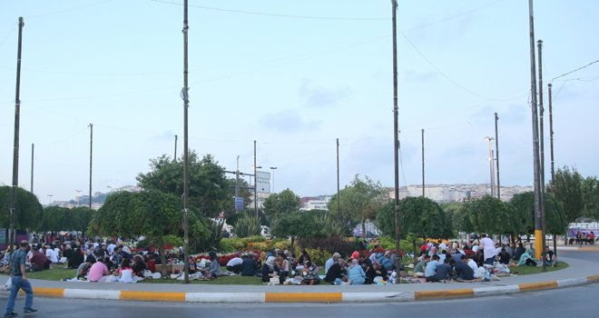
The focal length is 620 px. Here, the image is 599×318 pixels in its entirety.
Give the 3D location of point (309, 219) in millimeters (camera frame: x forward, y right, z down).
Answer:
(23766, 368, 2330)

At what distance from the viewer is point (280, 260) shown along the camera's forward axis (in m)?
21.2

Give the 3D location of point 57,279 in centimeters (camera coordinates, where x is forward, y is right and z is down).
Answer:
(2122, -834, 414)

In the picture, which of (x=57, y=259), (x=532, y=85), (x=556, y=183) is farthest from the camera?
(x=556, y=183)

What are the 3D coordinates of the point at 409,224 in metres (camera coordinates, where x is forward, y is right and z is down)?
(26.22, 4.70, 2.80)

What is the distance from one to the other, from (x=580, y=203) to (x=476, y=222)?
26.3 metres

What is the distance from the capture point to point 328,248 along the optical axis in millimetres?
29438

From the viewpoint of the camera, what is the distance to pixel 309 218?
23.8 metres

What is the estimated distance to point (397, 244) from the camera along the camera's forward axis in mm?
18922

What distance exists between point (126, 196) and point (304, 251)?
7.13 metres

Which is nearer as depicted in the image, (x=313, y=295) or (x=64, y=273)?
(x=313, y=295)

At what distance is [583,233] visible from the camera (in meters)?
55.0

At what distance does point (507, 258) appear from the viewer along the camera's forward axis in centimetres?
2612

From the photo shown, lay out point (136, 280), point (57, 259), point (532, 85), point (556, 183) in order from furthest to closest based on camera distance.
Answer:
1. point (556, 183)
2. point (57, 259)
3. point (532, 85)
4. point (136, 280)

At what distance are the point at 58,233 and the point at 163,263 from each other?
4855 centimetres

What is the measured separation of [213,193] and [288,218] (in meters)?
31.5

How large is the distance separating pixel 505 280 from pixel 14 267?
579 inches

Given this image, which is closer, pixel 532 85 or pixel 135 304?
pixel 135 304

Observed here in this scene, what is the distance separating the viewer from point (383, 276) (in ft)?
66.4

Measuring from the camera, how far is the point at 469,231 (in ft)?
123

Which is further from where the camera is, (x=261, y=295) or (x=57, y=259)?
(x=57, y=259)

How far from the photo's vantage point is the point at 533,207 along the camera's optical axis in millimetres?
33312

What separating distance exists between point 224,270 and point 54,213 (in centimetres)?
3905
